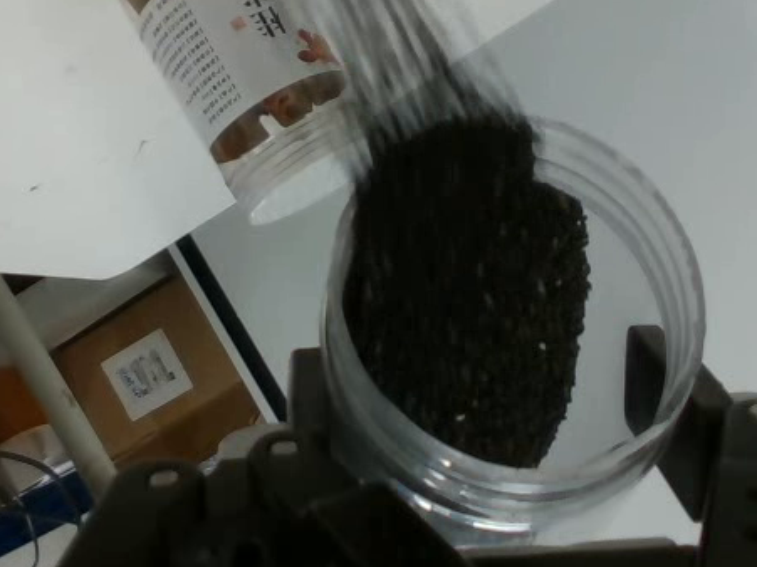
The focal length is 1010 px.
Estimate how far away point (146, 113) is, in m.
0.572
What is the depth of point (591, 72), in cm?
97.3
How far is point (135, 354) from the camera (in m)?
1.442
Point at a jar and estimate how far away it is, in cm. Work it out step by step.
Pixel: (252, 71)
Opposite edges: (174, 88), (299, 14)
Size in the image = sqrt((299 - 174)**2 + (88 - 14)**2) = 145 px
Actual size ~ 5.6 cm
Distance = focal length * actual size / size in the image = 1010 * 5.6 / 145 = 39.0 cm
